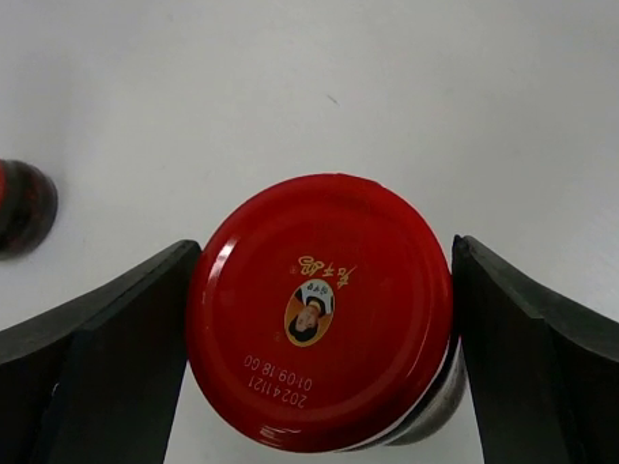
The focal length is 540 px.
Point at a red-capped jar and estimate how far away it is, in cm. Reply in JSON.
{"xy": [324, 340], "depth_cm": 11.4}
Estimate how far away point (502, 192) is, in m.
0.257
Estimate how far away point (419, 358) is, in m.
0.108
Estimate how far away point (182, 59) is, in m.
0.359
